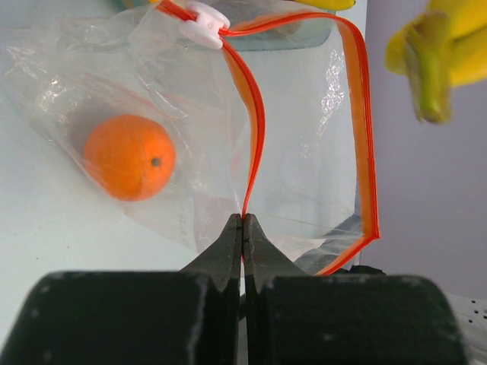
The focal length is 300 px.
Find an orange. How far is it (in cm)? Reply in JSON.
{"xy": [129, 150], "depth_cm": 26.6}
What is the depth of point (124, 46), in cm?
28.3
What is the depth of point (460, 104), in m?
0.712
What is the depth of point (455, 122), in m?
0.726
